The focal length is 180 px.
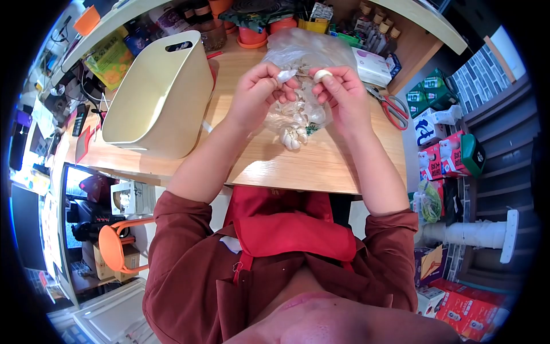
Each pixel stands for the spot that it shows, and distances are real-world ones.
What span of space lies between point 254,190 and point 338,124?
0.368 metres

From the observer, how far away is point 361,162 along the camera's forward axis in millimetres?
279

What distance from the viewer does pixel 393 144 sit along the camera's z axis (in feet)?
1.155

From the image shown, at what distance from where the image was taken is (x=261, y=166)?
34.5 cm

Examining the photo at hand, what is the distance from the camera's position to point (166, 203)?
0.853ft

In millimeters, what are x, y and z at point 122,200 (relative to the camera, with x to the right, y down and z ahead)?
(-1148, 188, 924)

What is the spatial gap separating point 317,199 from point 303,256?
0.380 m

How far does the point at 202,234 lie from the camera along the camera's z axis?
254 millimetres

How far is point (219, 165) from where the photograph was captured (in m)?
0.283

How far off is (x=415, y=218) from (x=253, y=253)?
1.026 feet

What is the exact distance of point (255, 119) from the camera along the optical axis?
0.253 m

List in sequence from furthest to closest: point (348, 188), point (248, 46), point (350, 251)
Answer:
1. point (248, 46)
2. point (348, 188)
3. point (350, 251)

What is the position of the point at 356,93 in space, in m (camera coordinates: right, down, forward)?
(0.120, -0.121, 0.222)

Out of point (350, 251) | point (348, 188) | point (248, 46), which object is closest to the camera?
point (350, 251)

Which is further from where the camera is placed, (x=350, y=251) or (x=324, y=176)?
(x=324, y=176)

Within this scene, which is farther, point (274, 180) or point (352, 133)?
point (274, 180)

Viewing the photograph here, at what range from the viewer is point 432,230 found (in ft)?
2.945

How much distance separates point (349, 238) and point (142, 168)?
489 millimetres

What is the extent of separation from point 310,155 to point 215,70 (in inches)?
12.92

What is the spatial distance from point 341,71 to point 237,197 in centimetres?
47.8

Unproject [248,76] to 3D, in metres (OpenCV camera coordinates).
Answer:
(-0.040, -0.138, 0.215)

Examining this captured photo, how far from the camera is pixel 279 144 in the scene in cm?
35.1

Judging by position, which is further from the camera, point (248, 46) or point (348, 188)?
point (248, 46)
